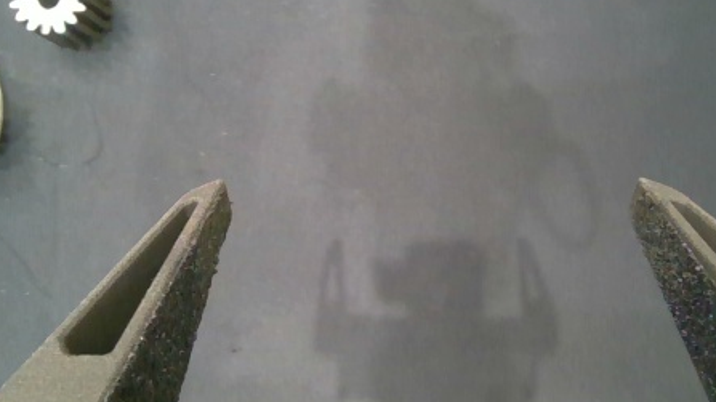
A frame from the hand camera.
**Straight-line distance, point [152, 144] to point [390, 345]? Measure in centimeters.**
About 17.8 centimeters.

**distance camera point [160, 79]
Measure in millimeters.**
About 310 millimeters.

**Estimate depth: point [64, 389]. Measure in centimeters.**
About 7.2 centimeters.

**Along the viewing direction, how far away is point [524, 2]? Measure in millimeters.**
About 291 millimeters.

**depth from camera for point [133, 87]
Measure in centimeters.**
About 31.1 centimeters.

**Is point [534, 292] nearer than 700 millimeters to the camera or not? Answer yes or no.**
Yes.

